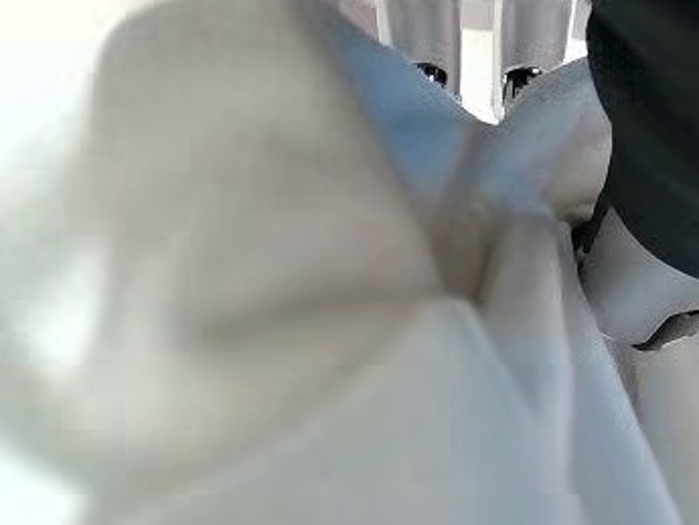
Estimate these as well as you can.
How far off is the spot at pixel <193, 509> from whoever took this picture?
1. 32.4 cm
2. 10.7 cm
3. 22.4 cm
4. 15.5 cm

2

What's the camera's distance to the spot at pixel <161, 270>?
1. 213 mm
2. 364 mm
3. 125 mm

3

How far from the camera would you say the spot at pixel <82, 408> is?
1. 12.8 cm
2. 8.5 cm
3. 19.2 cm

1

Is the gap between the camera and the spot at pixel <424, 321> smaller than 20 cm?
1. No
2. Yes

2

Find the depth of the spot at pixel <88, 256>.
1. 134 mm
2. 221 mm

1

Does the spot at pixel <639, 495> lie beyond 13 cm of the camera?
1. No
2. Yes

1

